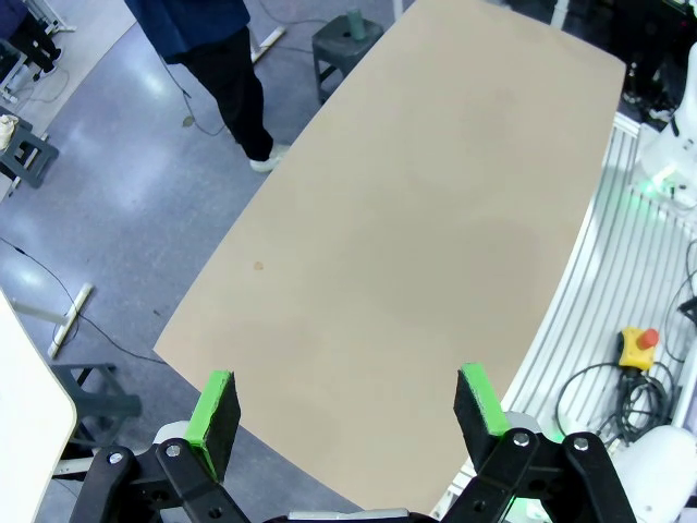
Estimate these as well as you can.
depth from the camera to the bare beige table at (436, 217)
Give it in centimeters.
I'd say 71.3 centimeters.
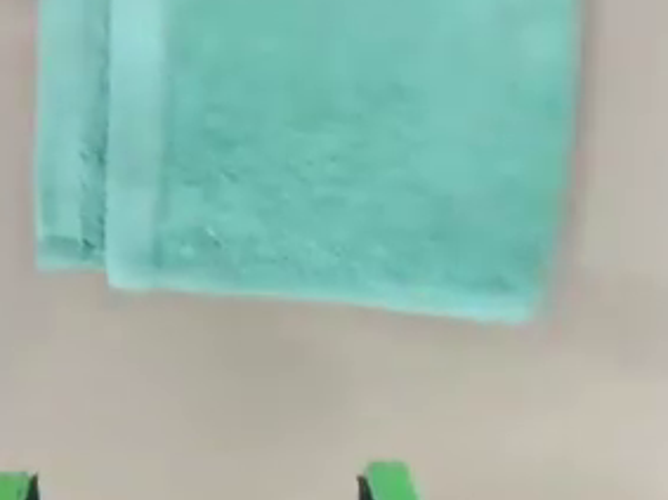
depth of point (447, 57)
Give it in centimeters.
I'd say 28.2 centimeters.
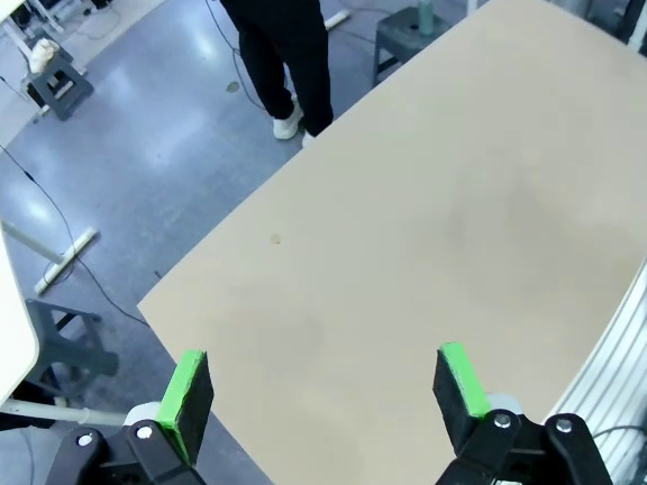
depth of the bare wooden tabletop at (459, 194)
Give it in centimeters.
I'd say 64.6 centimeters.
